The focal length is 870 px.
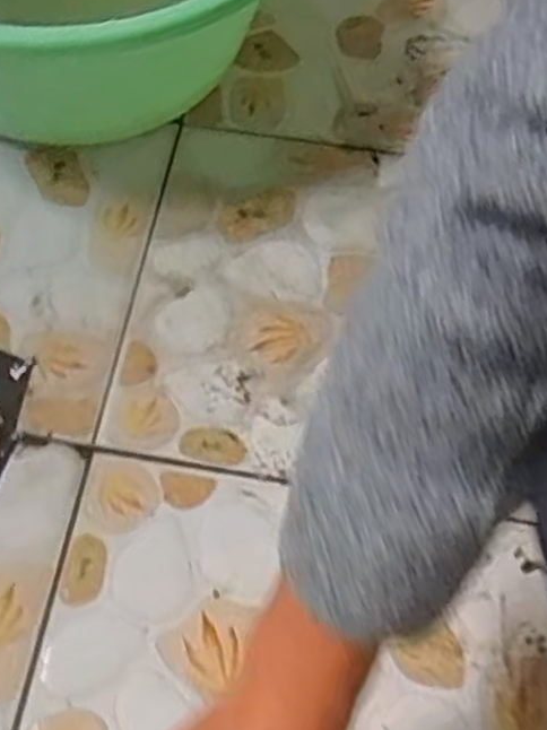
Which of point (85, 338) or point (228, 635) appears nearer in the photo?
point (228, 635)

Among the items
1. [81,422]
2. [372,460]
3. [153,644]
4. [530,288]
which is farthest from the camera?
[81,422]

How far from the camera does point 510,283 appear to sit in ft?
0.903

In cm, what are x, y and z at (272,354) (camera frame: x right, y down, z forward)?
(-0.2, -1.0, 62.4)

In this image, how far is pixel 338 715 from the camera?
0.375 meters

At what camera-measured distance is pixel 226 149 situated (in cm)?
71.8

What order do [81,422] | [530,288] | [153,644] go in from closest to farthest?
1. [530,288]
2. [153,644]
3. [81,422]

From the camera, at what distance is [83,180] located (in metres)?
0.696

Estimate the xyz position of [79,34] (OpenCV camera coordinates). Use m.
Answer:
(-0.127, -0.217, 0.542)

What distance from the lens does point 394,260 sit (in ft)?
0.989

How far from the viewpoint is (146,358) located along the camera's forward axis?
2.018 ft

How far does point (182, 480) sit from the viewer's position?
0.576 m

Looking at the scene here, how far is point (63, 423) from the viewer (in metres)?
0.588

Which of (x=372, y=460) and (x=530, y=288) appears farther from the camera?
(x=372, y=460)

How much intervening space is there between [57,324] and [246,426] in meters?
0.158

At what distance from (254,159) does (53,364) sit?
246 millimetres

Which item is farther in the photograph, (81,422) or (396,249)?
(81,422)

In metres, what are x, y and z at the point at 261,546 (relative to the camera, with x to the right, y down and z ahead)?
(-0.009, 0.112, 0.556)

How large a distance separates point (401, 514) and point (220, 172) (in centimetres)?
45.1

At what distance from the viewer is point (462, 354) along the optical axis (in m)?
0.288

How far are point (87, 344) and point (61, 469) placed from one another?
96 millimetres

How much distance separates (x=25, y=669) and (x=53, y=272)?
11.11 inches
